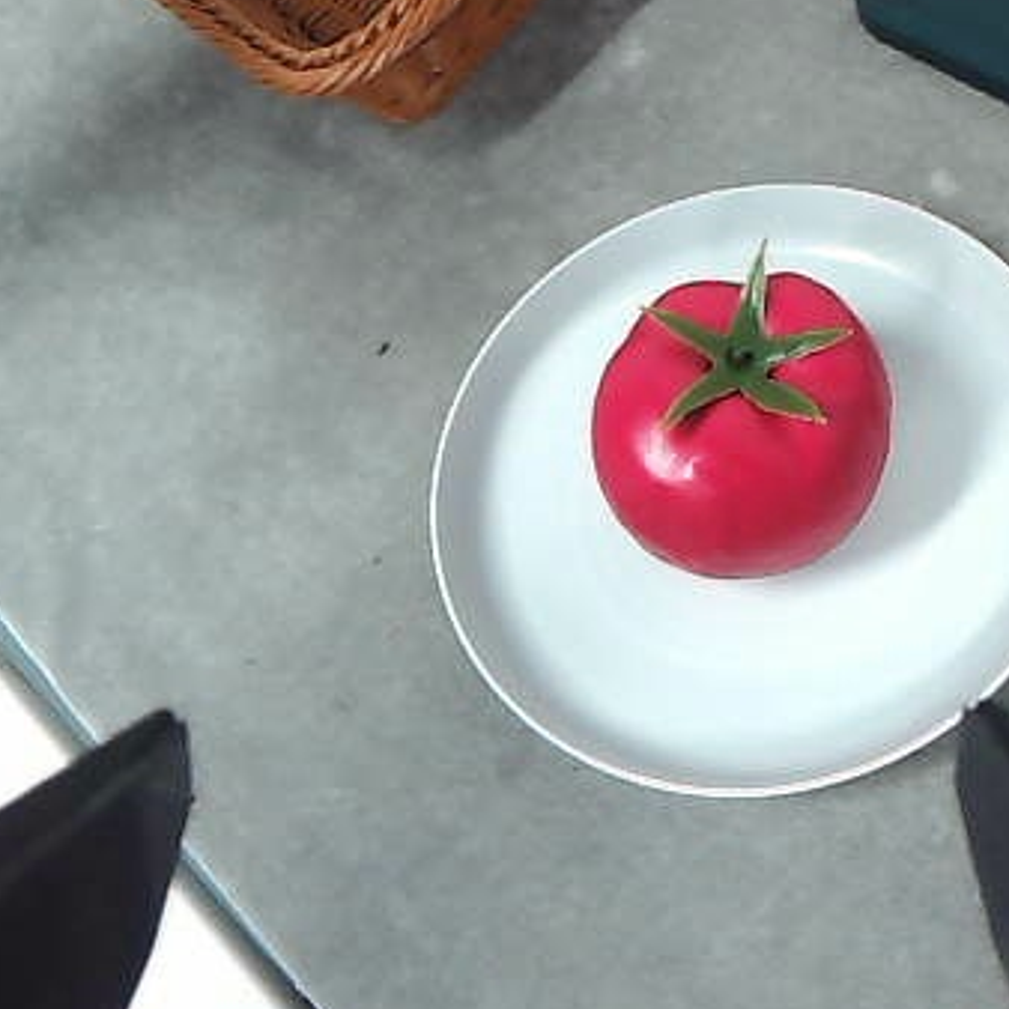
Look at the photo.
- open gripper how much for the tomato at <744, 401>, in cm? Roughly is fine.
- 8 cm.
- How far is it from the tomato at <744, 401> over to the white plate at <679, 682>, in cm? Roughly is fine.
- 9 cm.
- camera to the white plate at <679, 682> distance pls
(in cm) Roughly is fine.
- 37 cm.
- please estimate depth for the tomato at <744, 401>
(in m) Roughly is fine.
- 0.33 m.
